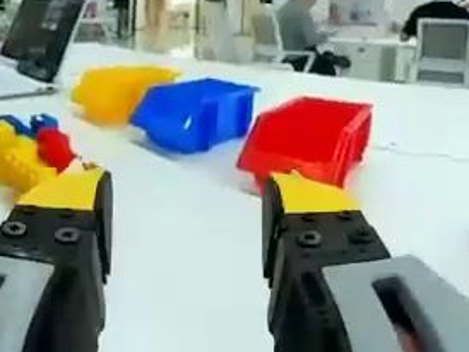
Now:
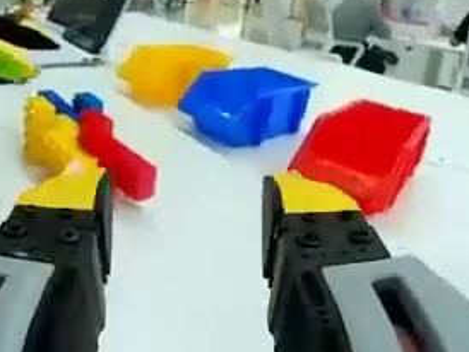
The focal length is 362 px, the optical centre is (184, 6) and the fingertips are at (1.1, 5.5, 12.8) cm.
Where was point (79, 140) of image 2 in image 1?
[40, 156]
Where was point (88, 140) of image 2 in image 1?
[48, 155]
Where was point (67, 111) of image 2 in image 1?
[26, 132]
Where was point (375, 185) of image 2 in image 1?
[321, 171]
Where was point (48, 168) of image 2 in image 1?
[17, 186]
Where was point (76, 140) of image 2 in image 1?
[37, 156]
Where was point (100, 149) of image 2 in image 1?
[59, 162]
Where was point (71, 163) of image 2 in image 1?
[38, 178]
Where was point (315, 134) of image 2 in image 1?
[257, 131]
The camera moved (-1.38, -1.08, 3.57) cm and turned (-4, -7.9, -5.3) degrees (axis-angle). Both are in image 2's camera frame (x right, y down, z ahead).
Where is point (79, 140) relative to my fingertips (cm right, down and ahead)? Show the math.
Match in image 1: (40, 156)
Lens distortion: too large to triangulate
Depth ≈ 30.4 cm
Right of the camera ≈ -9.6 cm
Down from the camera ≈ 12.3 cm
From the fingertips = (right, down, depth) - fingertips = (-9.6, 12.3, 30.4) - (1.1, 5.5, 12.8) = (-10.7, 6.8, 17.6) cm
Would the fingertips close on that exact spot? no
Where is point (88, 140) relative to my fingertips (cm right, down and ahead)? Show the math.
Match in image 1: (48, 155)
Lens distortion: too large to triangulate
Depth ≈ 29.8 cm
Right of the camera ≈ -8.6 cm
Down from the camera ≈ 12.0 cm
From the fingertips = (right, down, depth) - fingertips = (-8.6, 12.0, 29.8) - (1.1, 5.5, 12.8) = (-9.7, 6.5, 17.0) cm
Would the fingertips close on that exact spot? no
